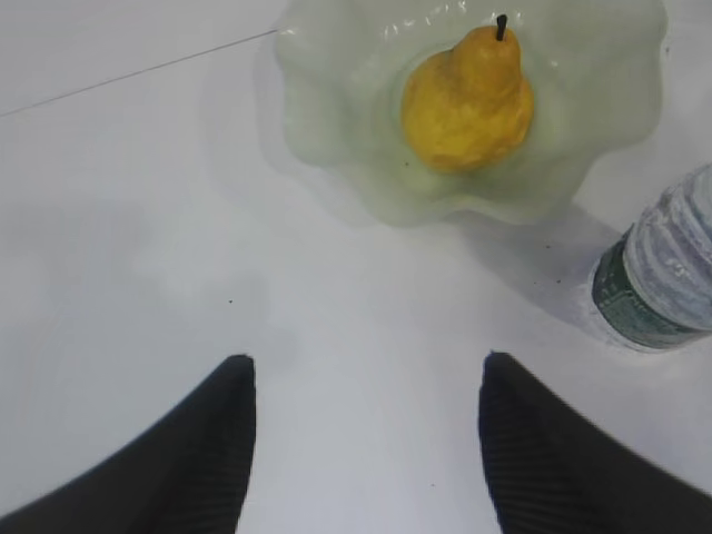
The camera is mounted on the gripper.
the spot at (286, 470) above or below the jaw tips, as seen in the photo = below
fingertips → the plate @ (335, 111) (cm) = 25.8
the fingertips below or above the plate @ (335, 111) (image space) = below
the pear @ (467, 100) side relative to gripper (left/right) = right
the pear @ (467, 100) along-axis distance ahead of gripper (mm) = 192
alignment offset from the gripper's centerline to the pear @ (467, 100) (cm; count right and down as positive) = (5.4, -4.3)
